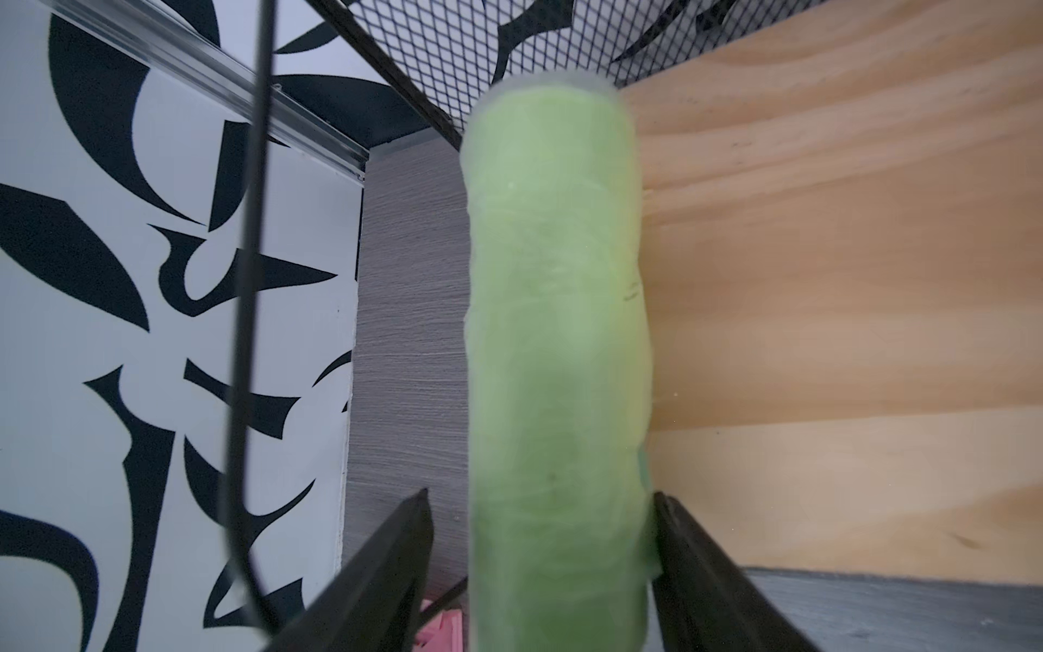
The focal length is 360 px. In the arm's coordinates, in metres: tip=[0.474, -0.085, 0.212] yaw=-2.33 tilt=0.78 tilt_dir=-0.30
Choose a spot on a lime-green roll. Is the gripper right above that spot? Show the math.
Lime-green roll: at (555, 331)
Going straight down, the gripper lands at: (531, 519)
Error right in the picture ~ 0.015 m
Error up in the picture ~ 0.042 m
Picture right, in the arm's axes = (cos(yaw), sin(yaw)) = (cos(-2.33), sin(-2.33)) = (-0.688, -0.725)
Picture up, in the arm's axes = (-sin(yaw), cos(yaw)) = (0.725, -0.688)
Move = error right * picture right + error up * picture up = 0.015 * (-0.688, -0.725) + 0.042 * (0.725, -0.688) = (0.020, -0.040) m
New position = tip + move = (0.474, -0.085) + (0.020, -0.040) = (0.494, -0.125) m
Length of the move = sqrt(0.020**2 + (-0.040)**2) = 0.045 m
Lined up (within 0.02 m)? 0.045 >= 0.02, so no
